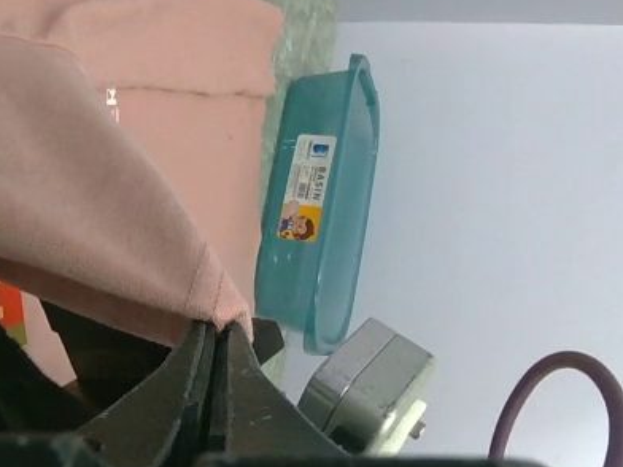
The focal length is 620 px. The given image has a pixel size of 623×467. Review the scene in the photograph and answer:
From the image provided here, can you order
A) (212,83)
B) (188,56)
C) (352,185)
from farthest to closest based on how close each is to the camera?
(352,185)
(212,83)
(188,56)

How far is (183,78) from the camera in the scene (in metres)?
0.488

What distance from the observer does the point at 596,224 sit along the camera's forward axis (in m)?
0.881

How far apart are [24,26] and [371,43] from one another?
75.2 centimetres

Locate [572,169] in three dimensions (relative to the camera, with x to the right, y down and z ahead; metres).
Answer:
(0.357, -0.088, 0.898)

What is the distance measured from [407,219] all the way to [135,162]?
77.3cm

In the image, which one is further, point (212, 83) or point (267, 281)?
point (267, 281)

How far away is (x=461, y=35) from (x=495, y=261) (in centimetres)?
33.9

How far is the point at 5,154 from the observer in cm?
18.2

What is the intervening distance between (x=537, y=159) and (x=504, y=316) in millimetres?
225

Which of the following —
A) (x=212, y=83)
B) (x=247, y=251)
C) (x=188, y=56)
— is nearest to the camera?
(x=188, y=56)

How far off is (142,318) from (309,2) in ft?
2.362

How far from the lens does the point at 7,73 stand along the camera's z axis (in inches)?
8.06

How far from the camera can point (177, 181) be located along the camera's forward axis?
19.70 inches

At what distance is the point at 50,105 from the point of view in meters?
0.200

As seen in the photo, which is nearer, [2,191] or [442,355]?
[2,191]

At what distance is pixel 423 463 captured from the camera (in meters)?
0.034

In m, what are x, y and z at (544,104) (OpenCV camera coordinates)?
(0.325, -0.182, 0.919)

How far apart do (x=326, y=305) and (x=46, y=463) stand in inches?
29.56

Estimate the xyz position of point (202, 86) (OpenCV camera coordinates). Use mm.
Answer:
(-92, -124, 522)

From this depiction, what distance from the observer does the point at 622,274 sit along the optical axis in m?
0.865

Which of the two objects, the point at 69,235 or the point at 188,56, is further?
the point at 188,56

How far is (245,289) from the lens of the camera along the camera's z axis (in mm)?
695
